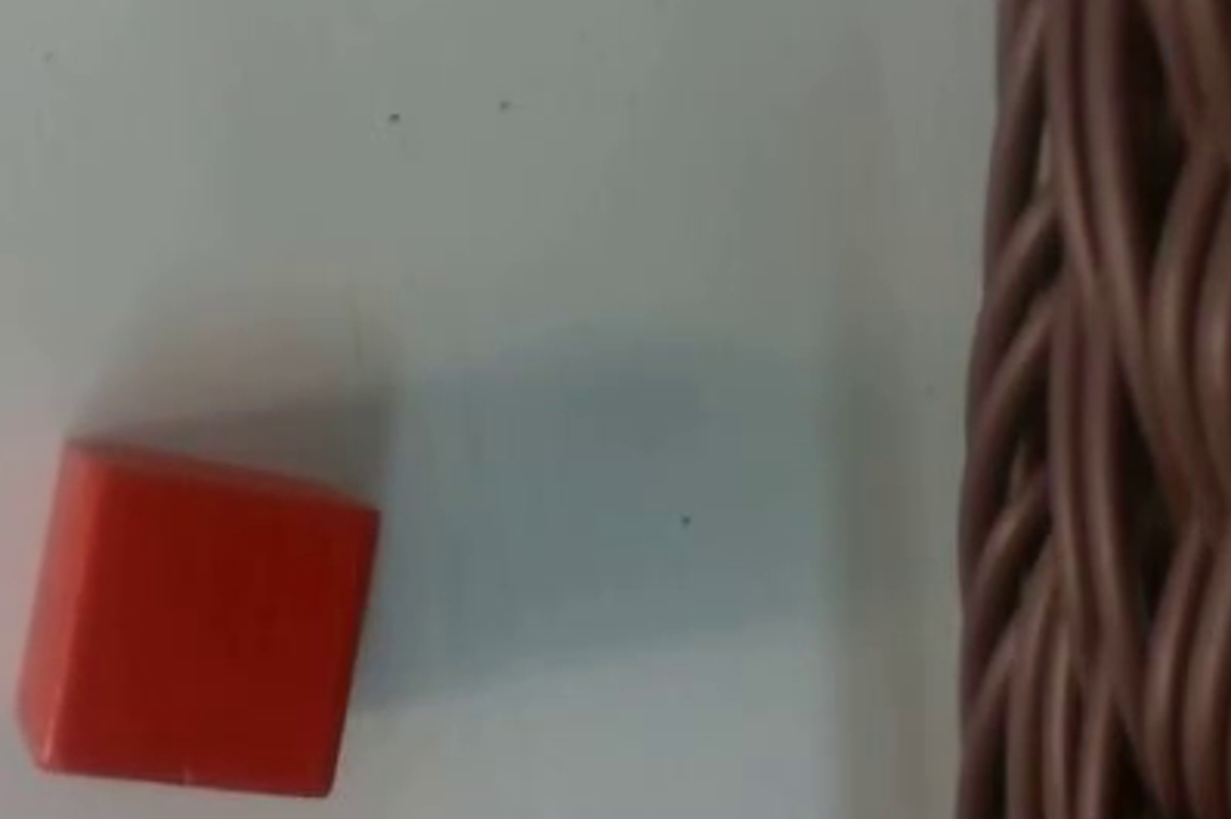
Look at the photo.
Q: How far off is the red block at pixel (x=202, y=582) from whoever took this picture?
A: About 0.185 m from the camera.
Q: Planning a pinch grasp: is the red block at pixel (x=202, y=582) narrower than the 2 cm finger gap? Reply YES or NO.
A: NO
